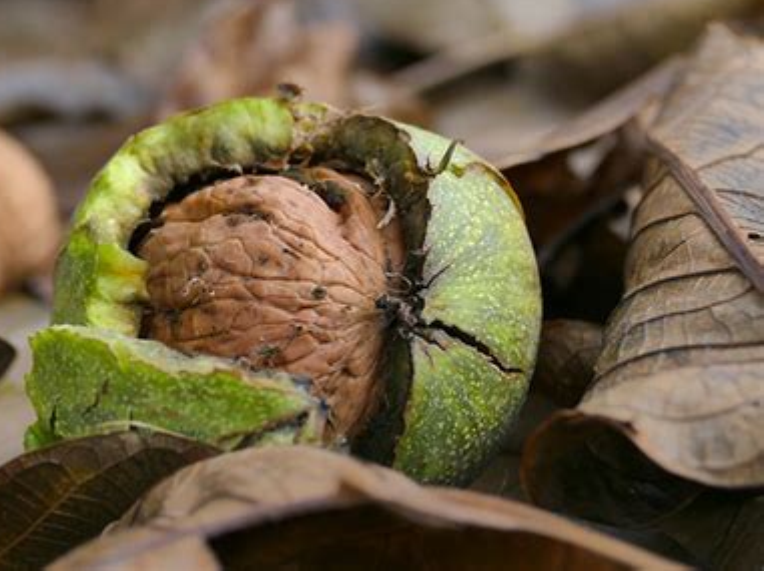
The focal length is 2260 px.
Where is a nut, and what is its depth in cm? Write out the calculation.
Position in the image: (295, 291)
Endpoints: (59, 283), (536, 299)
Apparent span = √((536 - 59)² + (299 - 283)²) = 477 px
Physical span ≈ 5.0 cm
Depth = focal length × physical span / apparent span = 2260 × 5.0 / 477 = 23.7 cm
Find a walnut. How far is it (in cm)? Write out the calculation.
Position in the image: (279, 281)
Endpoints: (159, 223), (384, 329)
Apparent span = √((384 - 159)² + (329 - 223)²) = 249 px
Physical span ≈ 2.6 cm
Depth = focal length × physical span / apparent span = 2260 × 2.6 / 249 = 23.6 cm
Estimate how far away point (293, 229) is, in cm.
23.7
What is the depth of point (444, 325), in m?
0.233
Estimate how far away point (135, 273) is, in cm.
24.0
